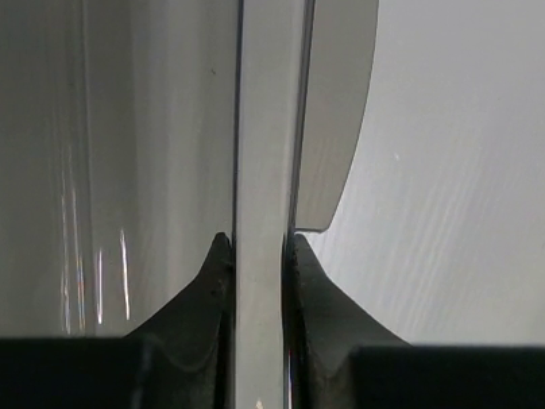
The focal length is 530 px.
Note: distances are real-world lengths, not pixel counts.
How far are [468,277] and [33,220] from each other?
201 millimetres

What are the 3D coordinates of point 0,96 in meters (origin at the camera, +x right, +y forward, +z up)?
(-0.094, 0.179, 0.037)

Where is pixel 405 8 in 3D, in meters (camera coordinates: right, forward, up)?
(0.053, 0.209, 0.079)

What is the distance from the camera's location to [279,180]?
0.123m

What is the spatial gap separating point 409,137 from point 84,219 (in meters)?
0.139

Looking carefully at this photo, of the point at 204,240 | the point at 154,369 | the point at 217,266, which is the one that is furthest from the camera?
the point at 204,240

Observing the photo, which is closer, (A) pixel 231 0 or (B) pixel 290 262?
(B) pixel 290 262

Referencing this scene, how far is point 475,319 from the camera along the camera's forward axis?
274 millimetres

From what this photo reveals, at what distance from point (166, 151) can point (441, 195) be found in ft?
0.416

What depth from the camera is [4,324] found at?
8.09 inches

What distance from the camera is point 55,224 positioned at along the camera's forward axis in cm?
19.9

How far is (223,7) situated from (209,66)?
2.2cm

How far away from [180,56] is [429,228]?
0.138 meters

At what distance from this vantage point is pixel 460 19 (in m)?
0.217

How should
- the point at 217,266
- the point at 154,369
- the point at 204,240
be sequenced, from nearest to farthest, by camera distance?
the point at 154,369 → the point at 217,266 → the point at 204,240

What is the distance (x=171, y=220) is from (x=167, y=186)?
0.047 ft

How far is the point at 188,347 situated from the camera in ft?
0.245

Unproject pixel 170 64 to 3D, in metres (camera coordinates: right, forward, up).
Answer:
(-0.037, 0.190, 0.051)

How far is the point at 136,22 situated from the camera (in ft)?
0.599

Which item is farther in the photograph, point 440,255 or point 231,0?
point 440,255

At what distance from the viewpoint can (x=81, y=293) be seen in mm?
210

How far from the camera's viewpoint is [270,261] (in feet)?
0.417
